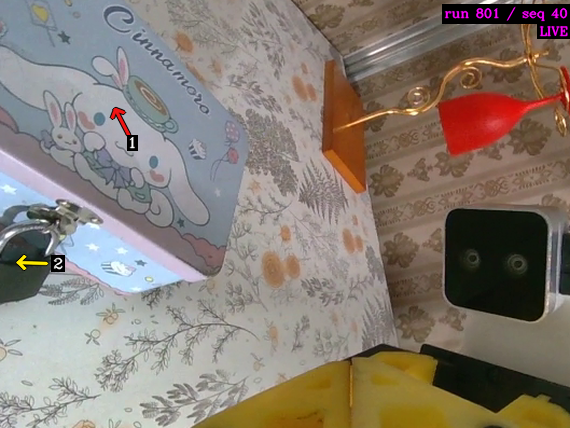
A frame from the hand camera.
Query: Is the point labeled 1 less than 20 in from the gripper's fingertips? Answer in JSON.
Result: {"estimate": true}
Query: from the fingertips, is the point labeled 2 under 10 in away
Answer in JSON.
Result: {"estimate": true}
